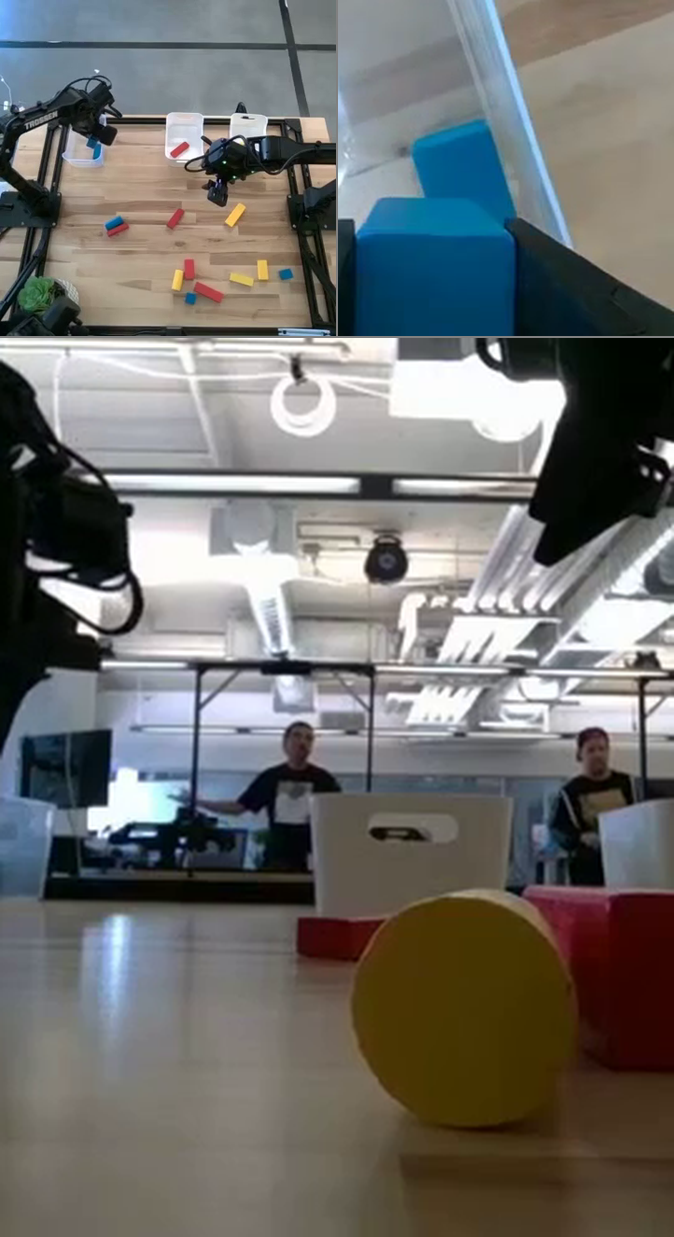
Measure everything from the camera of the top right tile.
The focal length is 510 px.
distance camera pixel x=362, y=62 20.5 centimetres.
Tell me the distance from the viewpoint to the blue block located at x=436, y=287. 9.0 centimetres.
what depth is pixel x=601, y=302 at 7.6 centimetres.
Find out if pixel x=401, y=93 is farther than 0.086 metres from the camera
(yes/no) Yes.
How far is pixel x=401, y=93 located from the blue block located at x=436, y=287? 13.4 centimetres.
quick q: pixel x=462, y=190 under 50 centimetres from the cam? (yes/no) Yes.
